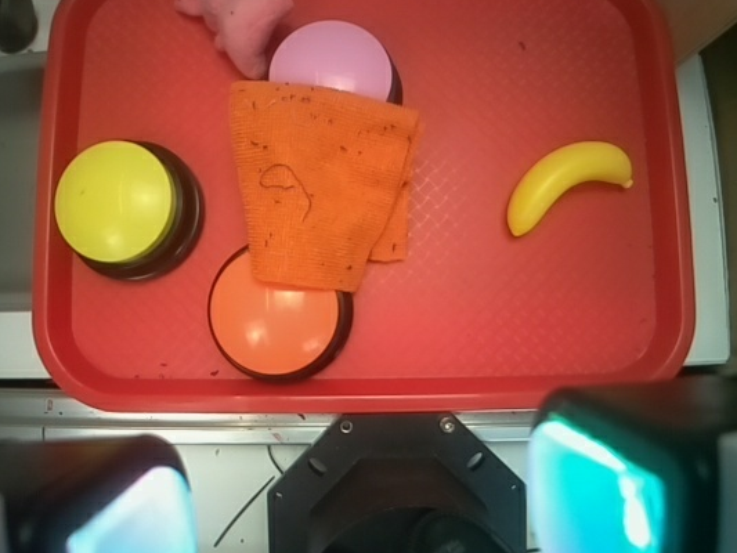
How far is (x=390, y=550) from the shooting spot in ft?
0.651

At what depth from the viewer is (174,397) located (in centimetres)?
26.9

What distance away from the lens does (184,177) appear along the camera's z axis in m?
0.279

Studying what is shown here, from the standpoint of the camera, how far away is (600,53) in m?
0.312

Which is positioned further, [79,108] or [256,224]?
[79,108]

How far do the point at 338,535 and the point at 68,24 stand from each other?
0.356 m

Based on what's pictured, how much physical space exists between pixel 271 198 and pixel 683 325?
0.261m

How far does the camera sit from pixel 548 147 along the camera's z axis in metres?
0.303

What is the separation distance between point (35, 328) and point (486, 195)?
0.297 metres

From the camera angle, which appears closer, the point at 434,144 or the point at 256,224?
the point at 256,224

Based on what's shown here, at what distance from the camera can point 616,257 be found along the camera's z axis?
29.7 cm

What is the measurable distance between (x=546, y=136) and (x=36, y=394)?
377 millimetres

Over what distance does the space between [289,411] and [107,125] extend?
223 mm

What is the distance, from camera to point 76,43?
296 mm

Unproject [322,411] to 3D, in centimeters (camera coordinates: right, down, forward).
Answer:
(-2.8, 8.2, 27.3)

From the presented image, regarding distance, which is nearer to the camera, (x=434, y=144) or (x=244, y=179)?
(x=244, y=179)

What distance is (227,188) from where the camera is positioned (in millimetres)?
295

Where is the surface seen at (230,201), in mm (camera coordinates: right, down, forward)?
(-89, -49, 294)

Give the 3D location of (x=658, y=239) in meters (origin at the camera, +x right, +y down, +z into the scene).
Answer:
(0.191, -0.025, 0.295)

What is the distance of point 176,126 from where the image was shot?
0.298 metres

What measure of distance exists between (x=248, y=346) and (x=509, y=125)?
218 mm
